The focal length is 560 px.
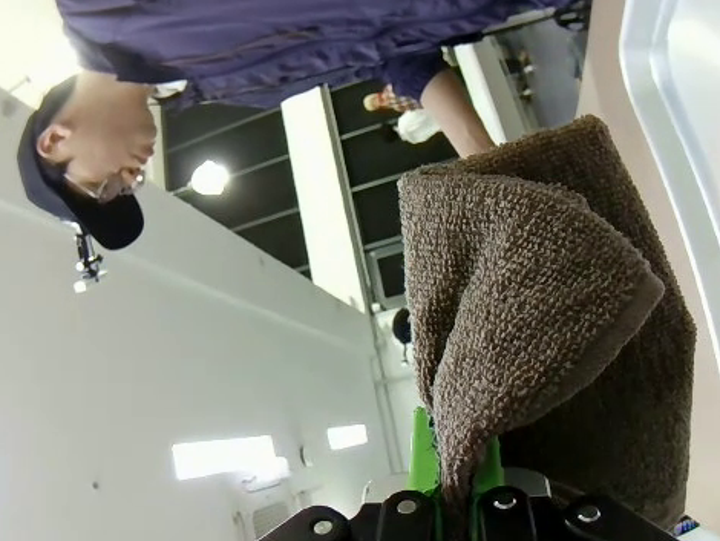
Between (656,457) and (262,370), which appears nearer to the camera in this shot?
(656,457)

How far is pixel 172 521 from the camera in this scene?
2.27 m

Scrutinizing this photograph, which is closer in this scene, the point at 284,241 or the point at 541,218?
the point at 541,218

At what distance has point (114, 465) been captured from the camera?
80.40 inches

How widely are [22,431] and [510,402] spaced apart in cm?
201.0

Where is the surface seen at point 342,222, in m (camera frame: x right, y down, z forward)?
(-0.207, -0.562, 6.587)

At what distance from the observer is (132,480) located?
6.910 feet

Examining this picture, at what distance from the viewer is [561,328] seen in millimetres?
110

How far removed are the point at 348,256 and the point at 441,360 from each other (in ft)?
21.04

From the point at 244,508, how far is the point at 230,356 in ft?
3.00

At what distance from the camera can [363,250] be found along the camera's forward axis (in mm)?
6680

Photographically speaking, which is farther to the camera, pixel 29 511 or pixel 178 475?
pixel 178 475

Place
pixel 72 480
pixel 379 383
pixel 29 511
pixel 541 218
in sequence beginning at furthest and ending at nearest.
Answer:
pixel 379 383, pixel 72 480, pixel 29 511, pixel 541 218

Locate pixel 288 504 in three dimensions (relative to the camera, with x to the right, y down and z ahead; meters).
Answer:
(-0.454, 1.513, 3.377)

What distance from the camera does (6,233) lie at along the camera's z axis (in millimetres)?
1832

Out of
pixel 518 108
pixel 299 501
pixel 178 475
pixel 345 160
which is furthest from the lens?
pixel 345 160

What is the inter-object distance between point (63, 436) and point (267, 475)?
162.1 cm

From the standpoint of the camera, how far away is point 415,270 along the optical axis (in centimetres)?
14.0

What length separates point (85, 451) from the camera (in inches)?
75.24

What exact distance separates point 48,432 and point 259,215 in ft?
16.55

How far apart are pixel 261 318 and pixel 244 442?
1002 millimetres

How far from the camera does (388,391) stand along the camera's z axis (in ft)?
20.41

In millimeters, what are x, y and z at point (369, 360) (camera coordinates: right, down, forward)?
(113, 1009, 6190)
